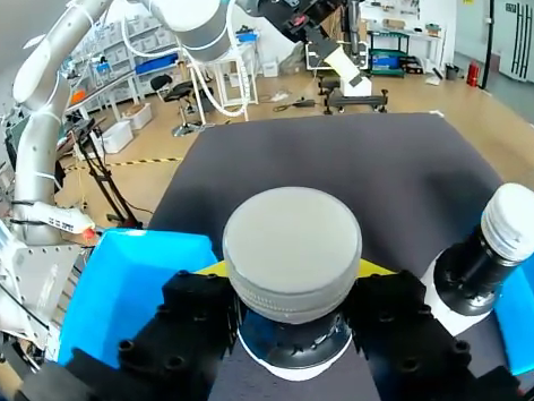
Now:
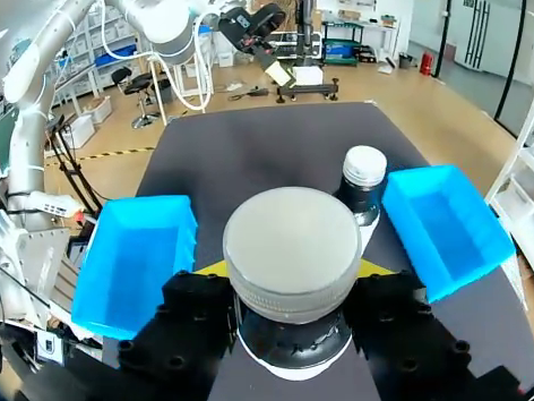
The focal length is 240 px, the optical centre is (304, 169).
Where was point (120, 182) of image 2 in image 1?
[154, 191]
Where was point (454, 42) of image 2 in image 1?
[498, 51]
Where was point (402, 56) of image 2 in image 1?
[448, 66]
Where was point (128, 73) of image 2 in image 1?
[168, 80]
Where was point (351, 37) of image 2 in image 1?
[397, 48]
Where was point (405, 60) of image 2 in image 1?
[452, 71]
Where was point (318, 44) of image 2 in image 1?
[364, 55]
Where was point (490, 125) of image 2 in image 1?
out of view
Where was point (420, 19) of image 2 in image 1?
[464, 28]
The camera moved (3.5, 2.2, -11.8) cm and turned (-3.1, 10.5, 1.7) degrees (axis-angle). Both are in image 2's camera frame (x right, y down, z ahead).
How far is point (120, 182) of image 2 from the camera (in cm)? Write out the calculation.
In image 1: (154, 191)
Lens distortion: too large to triangulate
Depth by eye ≈ 145.0 cm
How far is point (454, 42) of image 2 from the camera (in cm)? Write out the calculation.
In image 1: (498, 51)
Lens distortion: too large to triangulate
Depth by eye ≈ 300.1 cm
